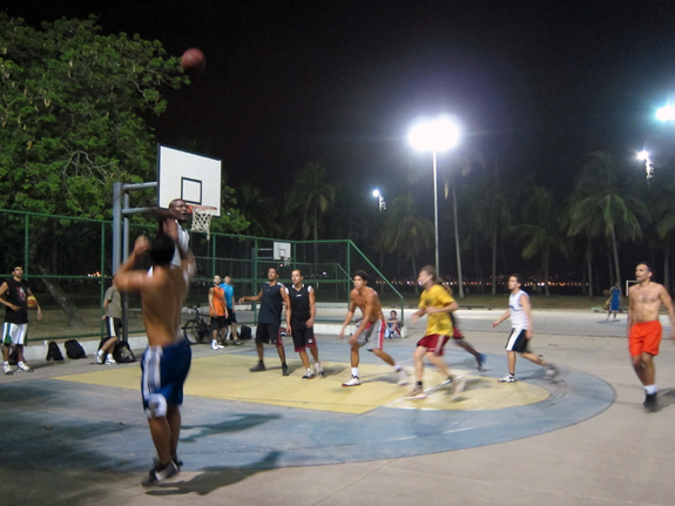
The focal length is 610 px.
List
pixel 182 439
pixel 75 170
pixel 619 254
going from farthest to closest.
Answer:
1. pixel 619 254
2. pixel 75 170
3. pixel 182 439

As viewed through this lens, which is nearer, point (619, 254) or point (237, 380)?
point (237, 380)

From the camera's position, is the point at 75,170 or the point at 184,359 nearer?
the point at 184,359

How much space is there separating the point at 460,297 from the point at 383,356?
125ft

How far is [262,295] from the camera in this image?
11.2m

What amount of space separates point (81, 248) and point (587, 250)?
42.9 meters

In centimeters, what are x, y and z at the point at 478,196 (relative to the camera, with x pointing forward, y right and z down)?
(5673, 1316, -526)

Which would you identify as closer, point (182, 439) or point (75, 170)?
point (182, 439)

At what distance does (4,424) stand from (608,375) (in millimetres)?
9375

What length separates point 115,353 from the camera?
40.0ft

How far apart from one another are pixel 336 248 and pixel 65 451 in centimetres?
4933

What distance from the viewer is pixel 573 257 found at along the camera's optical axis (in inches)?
2259

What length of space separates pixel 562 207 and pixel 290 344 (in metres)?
48.3

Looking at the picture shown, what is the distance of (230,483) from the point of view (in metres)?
4.99

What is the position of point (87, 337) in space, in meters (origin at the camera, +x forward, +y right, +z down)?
(14.67, -6.05, 2.05)

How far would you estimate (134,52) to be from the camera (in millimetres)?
22103

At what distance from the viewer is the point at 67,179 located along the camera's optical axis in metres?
19.4

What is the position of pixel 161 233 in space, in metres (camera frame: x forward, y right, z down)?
(4.48, -1.30, -0.15)

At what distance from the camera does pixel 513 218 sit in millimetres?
56299

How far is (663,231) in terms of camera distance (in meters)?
46.2

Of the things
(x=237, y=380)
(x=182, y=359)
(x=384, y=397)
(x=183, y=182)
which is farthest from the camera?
(x=183, y=182)

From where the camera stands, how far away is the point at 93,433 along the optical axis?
6586mm

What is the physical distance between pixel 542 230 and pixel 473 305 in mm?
17144
